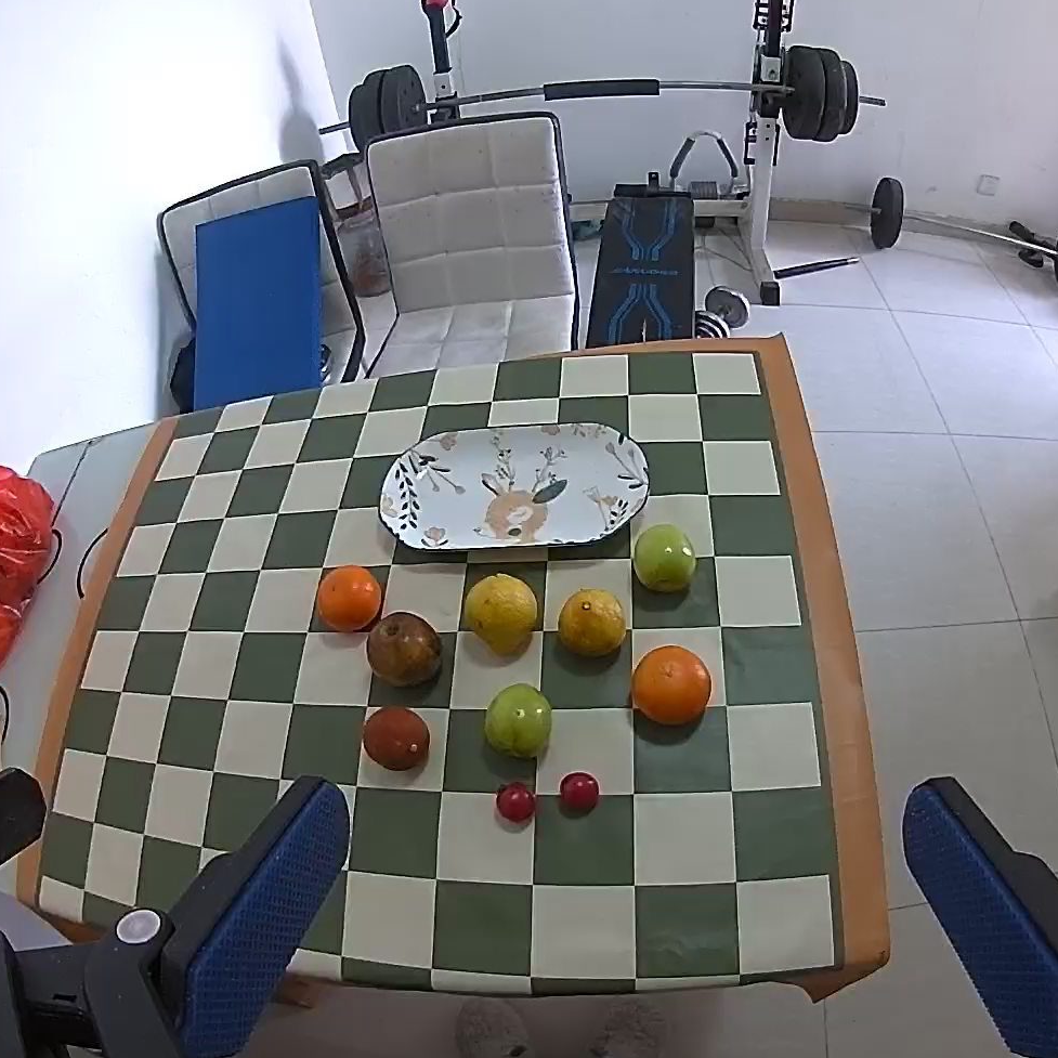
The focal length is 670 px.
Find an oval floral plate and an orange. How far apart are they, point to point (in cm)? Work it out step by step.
Oval floral plate: at (554, 483), depth ≈ 66.8 cm
Orange: at (669, 688), depth ≈ 52.1 cm
Difference in the image plane ≈ 21.2 cm
Depth difference = 66.8 − 52.1 = 14.7 cm
Total distance = √(difference in the image plane² + depth difference²) = √(21.2² + 14.7²) = 25.8 cm
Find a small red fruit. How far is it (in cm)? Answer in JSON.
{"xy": [512, 800], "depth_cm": 49.6}
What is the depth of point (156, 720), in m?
0.552
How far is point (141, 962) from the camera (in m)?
0.058
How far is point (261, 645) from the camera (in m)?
0.593
